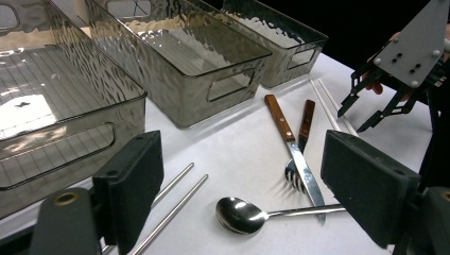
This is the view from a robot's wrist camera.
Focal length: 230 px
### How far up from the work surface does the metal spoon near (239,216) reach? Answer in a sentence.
It's 0.7 inches tall.

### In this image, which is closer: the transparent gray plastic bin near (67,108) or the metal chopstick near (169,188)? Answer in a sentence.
The metal chopstick is nearer the lens.

